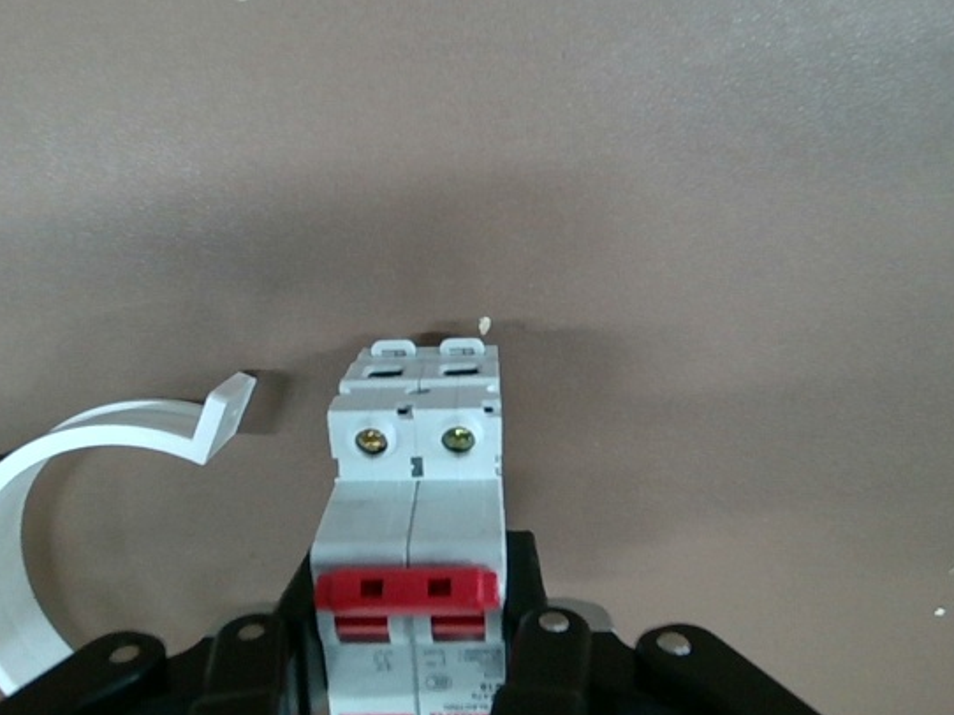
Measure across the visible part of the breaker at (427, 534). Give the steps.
Physical span: about 3.6 cm
Opposite edges: (315, 537), (503, 533)
Span in pixels = sqrt((503 - 315)^2 + (537 - 533)^2) = 188 px
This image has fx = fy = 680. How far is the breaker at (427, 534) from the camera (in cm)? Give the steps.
Depth = focal length * physical span / span in pixels = 680 * 3.6 / 188 = 13.0 cm
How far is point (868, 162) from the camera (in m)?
0.169
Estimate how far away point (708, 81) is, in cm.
16.8
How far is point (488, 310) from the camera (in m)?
0.187
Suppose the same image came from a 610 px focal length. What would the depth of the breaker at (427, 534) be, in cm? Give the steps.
Depth = focal length * physical span / span in pixels = 610 * 3.6 / 188 = 11.7 cm
